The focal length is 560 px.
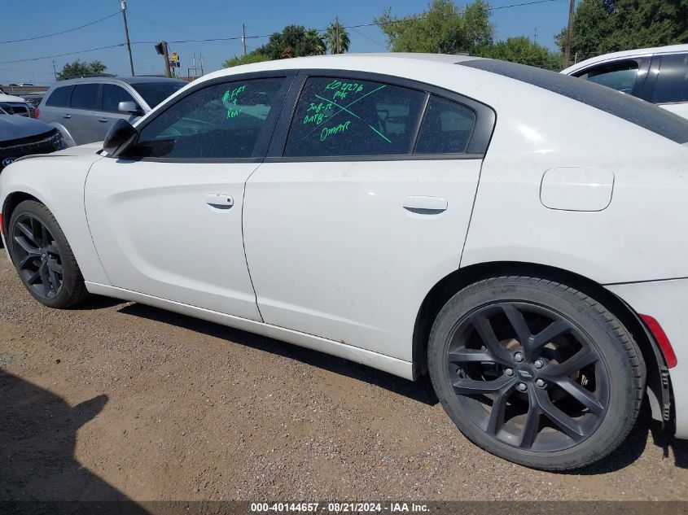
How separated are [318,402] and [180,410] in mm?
704

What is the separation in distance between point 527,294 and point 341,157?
104cm

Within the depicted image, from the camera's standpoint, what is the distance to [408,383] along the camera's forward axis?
305cm

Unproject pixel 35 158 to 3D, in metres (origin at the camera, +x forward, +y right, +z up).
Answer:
(3.87, -2.13, 0.68)

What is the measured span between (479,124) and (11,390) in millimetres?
2812

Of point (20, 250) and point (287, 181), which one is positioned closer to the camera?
point (287, 181)

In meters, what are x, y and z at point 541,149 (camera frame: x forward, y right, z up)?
(2.16, 0.76, 0.42)

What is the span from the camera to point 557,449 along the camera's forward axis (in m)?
2.26

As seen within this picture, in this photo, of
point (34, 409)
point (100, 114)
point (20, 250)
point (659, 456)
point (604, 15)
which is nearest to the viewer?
point (659, 456)

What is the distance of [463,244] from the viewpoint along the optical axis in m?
2.22

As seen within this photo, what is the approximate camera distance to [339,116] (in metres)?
2.70

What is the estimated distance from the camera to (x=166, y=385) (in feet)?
10.2

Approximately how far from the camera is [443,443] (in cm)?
255

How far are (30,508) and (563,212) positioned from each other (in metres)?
2.35

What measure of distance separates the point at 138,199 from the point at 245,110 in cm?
80

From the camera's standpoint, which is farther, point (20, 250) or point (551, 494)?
point (20, 250)

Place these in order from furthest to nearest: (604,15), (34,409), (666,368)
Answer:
(604,15) > (34,409) > (666,368)

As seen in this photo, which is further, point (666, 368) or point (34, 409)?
point (34, 409)

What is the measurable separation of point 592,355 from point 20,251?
12.7 ft

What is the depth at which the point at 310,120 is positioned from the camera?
278cm

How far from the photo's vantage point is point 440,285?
7.96 ft

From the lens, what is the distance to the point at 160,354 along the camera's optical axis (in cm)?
344

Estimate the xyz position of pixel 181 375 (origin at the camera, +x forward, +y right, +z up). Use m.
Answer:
(3.20, -0.92, -0.67)
